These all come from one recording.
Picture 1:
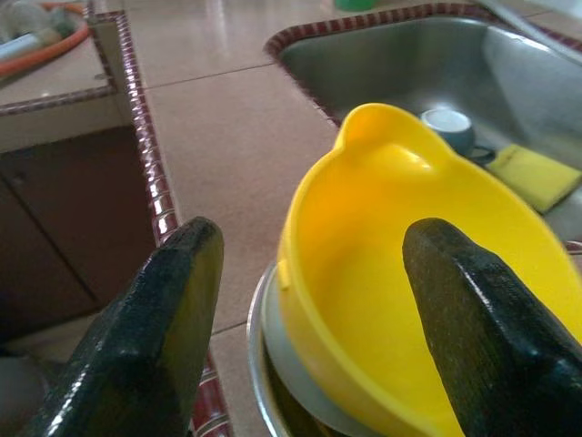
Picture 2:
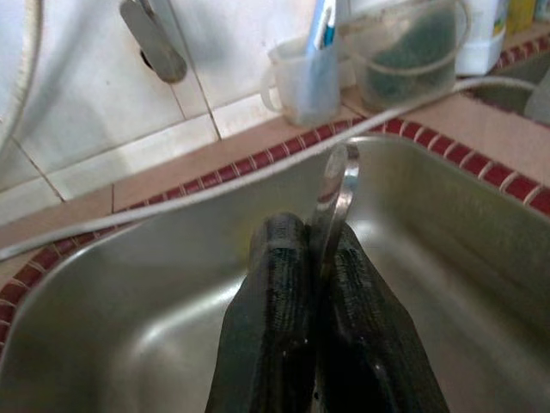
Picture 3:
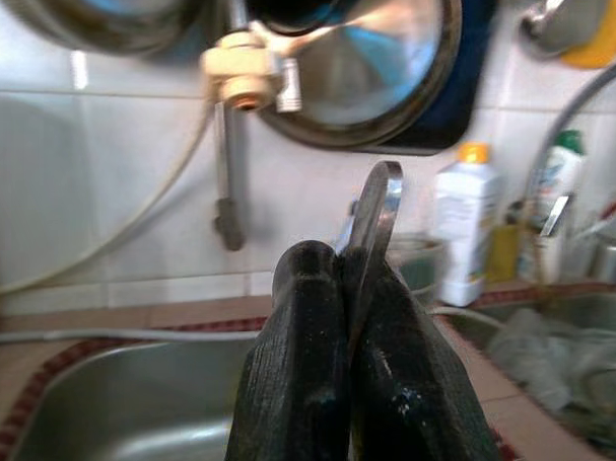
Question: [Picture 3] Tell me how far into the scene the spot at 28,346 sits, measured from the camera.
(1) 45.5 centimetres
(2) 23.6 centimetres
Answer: (1)

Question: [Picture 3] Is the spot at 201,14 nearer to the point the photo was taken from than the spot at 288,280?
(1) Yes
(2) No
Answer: (2)

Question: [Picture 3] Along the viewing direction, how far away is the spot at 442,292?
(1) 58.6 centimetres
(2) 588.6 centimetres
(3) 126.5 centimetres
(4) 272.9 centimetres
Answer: (1)

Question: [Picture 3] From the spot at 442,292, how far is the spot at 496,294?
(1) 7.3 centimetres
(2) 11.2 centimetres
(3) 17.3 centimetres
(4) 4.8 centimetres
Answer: (2)

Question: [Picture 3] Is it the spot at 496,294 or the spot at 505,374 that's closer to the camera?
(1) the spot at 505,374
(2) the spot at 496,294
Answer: (1)

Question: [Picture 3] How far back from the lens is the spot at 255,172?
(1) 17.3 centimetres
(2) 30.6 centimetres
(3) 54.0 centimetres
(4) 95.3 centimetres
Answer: (3)

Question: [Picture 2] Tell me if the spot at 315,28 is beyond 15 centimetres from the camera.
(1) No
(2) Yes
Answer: (2)

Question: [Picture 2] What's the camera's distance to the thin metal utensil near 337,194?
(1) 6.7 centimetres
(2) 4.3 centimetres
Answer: (1)

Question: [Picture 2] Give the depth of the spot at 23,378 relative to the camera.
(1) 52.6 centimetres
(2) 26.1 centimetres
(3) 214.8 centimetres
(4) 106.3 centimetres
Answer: (2)

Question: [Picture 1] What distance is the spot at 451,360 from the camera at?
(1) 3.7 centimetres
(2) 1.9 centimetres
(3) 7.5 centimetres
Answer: (3)

